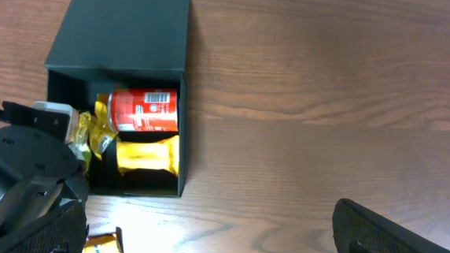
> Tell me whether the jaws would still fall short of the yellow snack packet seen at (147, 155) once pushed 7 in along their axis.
Yes.
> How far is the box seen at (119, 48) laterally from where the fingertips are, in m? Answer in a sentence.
Centering the tool tip on the box seen at (119, 48) calls for a sideways translation of 0.130 m to the left.
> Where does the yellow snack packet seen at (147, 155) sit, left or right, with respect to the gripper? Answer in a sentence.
Aligning the TCP with the yellow snack packet seen at (147, 155) requires a shift to the left.
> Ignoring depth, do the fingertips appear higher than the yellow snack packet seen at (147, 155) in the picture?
No.
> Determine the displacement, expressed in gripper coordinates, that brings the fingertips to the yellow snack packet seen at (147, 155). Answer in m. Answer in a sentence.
Shift 0.093 m to the left, 0.138 m down and 0.273 m forward.
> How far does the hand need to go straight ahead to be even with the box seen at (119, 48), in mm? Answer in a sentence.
In the pointing direction, the distance still to close between the jaws and the box seen at (119, 48) is 319 mm.
